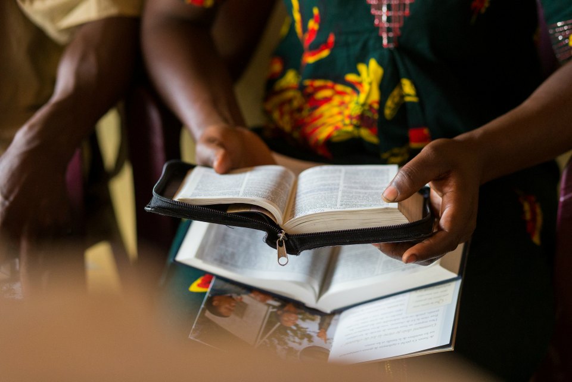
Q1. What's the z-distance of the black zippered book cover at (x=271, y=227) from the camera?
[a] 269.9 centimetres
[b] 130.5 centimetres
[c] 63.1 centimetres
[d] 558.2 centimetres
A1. [c] 63.1 centimetres

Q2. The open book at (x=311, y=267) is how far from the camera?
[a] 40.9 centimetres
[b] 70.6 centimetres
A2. [b] 70.6 centimetres

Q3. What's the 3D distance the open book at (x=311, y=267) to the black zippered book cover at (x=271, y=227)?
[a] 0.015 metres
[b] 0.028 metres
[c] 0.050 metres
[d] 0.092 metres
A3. [d] 0.092 metres

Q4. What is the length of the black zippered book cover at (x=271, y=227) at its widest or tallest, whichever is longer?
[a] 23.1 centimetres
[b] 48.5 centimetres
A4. [a] 23.1 centimetres

